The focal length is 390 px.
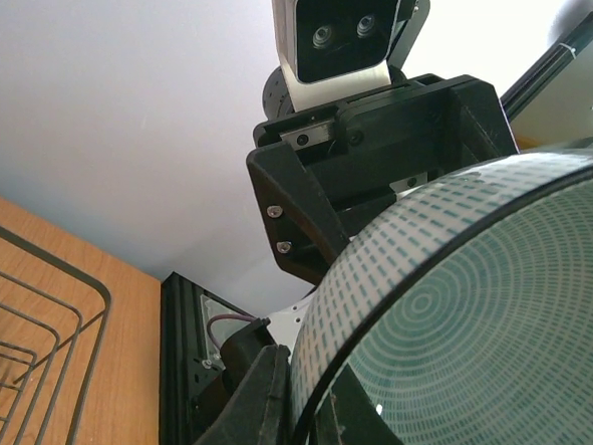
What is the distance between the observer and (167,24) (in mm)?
570

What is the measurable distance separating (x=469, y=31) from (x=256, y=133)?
68.1cm

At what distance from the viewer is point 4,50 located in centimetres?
53.0

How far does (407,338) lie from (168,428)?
1.423 ft

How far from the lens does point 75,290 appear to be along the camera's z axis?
52.8 centimetres

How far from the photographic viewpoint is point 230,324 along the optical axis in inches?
29.33

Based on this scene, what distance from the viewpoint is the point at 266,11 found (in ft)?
1.951

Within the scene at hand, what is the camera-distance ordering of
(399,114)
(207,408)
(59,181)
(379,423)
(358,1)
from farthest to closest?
(59,181) → (207,408) → (399,114) → (358,1) → (379,423)

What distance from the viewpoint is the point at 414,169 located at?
0.691 feet

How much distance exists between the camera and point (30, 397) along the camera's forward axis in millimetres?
371

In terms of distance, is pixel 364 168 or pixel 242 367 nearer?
pixel 364 168

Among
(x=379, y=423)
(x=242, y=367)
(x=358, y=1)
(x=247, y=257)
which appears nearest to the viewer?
(x=379, y=423)

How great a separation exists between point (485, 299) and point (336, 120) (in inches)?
4.18

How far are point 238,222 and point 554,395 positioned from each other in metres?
0.658

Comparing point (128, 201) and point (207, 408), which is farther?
point (128, 201)

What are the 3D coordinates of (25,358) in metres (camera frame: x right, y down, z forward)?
(-0.281, 0.141, 0.400)

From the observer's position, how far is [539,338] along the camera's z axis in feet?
0.396

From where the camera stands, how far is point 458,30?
0.699 meters

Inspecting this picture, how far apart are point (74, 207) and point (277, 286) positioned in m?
0.418

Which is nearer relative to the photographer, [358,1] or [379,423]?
[379,423]

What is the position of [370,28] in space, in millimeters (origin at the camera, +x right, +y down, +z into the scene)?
(29, -77, 156)

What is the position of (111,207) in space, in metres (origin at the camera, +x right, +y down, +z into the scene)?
(-0.314, -0.025, 0.663)

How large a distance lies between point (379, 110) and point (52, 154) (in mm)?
593
